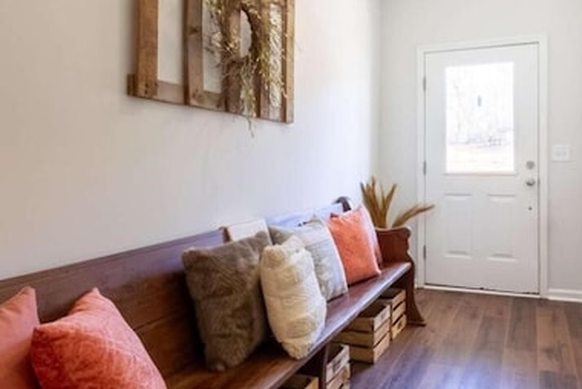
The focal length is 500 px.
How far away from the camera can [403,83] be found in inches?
168

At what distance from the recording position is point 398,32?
13.9ft

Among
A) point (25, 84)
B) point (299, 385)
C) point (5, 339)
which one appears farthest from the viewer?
point (299, 385)

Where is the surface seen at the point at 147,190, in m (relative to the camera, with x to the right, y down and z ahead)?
(-0.52, -0.02, 1.83)

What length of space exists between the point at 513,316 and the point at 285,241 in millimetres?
2136

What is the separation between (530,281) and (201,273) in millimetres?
3111

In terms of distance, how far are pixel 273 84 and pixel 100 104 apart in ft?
3.59

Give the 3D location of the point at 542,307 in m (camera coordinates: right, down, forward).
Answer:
(1.87, 0.83, 3.71)

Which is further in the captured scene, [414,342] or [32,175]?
[414,342]

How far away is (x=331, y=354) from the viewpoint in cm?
235

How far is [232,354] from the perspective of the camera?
1.78 metres

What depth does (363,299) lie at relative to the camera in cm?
247

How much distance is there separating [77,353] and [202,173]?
109 centimetres

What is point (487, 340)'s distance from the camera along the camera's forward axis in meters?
3.09

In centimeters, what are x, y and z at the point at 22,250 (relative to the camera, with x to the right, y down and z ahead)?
(-73, 15, 140)

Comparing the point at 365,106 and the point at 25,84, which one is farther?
the point at 365,106

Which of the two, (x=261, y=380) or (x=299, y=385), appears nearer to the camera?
(x=261, y=380)

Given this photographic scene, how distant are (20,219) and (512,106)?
3.63 m

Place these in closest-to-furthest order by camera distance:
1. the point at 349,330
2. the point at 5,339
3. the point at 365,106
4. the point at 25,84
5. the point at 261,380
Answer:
the point at 5,339, the point at 25,84, the point at 261,380, the point at 349,330, the point at 365,106

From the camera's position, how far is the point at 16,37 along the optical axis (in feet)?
4.40

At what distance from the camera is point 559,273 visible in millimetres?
3869

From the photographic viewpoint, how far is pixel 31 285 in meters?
1.37

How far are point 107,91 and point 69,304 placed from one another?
67 cm
